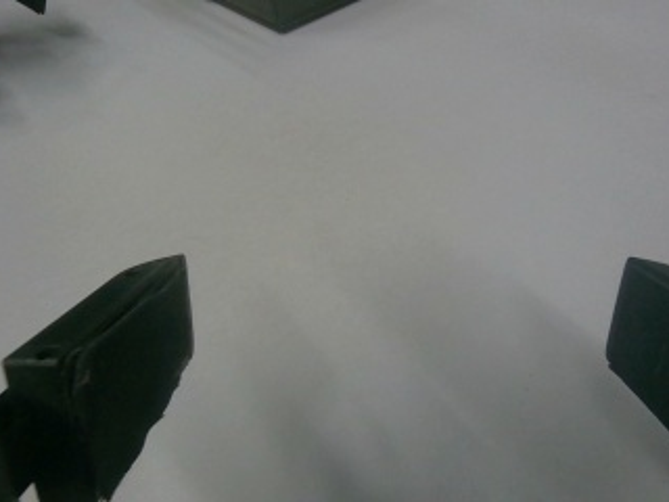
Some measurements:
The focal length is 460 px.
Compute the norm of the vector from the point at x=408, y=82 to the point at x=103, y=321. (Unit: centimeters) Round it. 23 cm.
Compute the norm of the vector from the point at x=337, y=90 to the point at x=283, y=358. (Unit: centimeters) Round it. 17 cm.
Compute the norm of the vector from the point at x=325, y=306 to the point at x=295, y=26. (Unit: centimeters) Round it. 23 cm.
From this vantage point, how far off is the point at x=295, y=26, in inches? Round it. 12 in.
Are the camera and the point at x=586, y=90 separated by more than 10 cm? Yes.
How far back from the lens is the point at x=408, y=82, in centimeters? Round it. 26 cm.
